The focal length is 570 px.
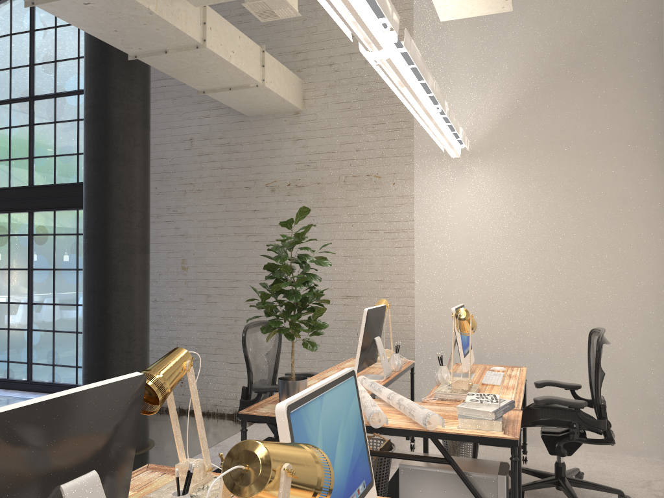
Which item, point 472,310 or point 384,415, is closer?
point 384,415

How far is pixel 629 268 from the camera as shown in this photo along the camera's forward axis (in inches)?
180

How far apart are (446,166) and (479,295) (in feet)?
3.82

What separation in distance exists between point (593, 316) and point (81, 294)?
554 centimetres

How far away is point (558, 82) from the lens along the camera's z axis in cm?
476

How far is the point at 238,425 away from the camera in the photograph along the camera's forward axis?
215 inches

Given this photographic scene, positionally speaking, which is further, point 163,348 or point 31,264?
point 31,264

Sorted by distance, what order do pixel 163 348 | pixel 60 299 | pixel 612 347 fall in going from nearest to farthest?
pixel 612 347 < pixel 163 348 < pixel 60 299

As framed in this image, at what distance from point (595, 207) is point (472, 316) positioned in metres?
1.97

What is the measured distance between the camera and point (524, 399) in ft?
14.0

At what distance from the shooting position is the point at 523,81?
4857 mm

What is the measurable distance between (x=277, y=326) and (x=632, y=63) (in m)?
3.67

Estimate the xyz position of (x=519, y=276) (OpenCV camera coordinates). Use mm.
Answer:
(1577, 157, 4846)

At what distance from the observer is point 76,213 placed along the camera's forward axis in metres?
6.88

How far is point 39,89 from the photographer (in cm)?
710

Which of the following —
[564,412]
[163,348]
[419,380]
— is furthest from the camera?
[163,348]

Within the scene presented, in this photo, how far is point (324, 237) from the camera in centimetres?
544

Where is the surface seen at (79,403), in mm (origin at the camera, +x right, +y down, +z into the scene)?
(-583, 335, 1328)

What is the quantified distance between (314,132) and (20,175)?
4.09 meters

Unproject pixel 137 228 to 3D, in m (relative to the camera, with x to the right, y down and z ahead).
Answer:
(-1.59, -0.24, 4.69)

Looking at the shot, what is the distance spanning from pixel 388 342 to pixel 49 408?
4.15 meters

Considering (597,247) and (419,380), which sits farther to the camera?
(419,380)

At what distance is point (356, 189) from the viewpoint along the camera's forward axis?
535cm
